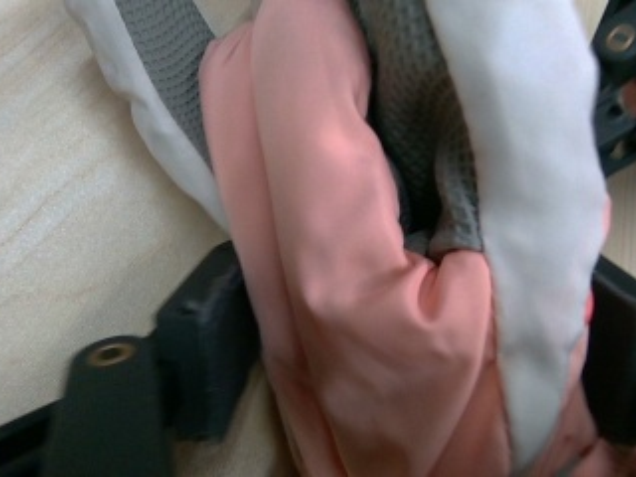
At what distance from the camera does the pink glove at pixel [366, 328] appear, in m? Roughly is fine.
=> Approximately 0.06m.
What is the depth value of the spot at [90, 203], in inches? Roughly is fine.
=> It's about 4in away.
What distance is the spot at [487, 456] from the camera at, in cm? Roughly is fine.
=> It's roughly 6cm from the lens.
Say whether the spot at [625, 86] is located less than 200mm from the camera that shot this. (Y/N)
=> Y
